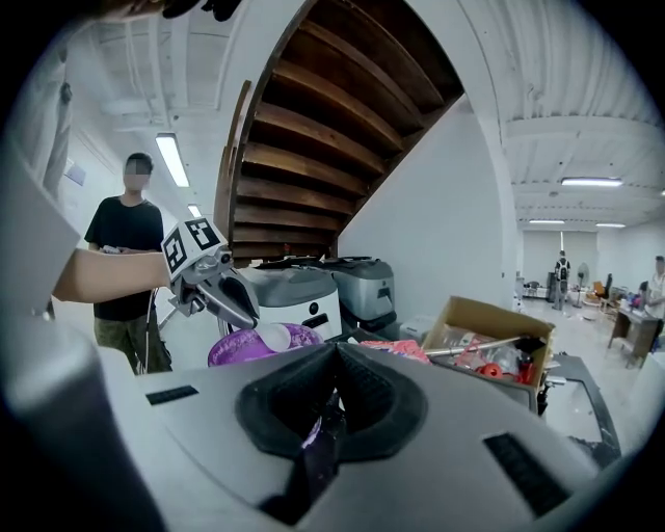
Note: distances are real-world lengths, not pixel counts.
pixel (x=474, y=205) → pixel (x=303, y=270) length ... 48.2 inches
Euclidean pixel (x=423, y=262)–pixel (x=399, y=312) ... 20.3 inches
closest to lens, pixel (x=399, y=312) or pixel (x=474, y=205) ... pixel (x=474, y=205)
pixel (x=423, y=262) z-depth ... 46.7 inches
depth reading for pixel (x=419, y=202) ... 45.6 inches
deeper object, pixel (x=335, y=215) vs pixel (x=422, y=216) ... pixel (x=335, y=215)
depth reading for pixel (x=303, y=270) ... 25.6 inches
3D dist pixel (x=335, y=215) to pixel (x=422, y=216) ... 38.3 inches
